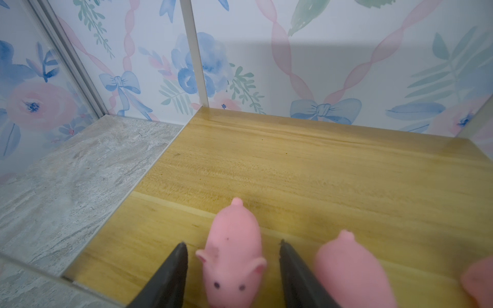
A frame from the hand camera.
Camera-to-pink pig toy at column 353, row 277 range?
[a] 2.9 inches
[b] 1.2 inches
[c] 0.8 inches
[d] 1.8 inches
a

